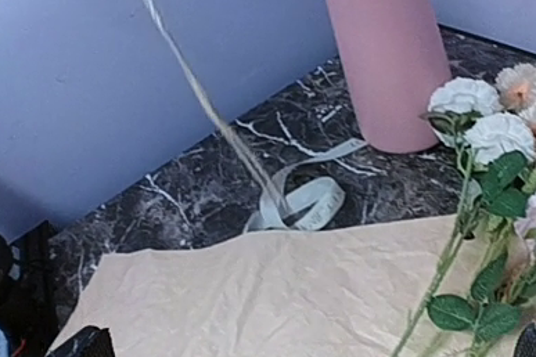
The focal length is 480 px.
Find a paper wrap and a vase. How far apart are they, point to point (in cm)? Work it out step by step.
Paper wrap: at (252, 339), depth ≈ 39.8 cm
Vase: at (391, 50), depth ≈ 45.8 cm
Gap in the image plane ≈ 29.8 cm
Depth gap = 45.8 - 39.8 = 6.0 cm
Straight-line distance = √(gap in the image plane² + depth gap²) = √(29.8² + 6.0²) = 30.4 cm
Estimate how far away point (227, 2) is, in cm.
71.6
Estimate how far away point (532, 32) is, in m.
0.617
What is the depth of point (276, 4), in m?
0.762
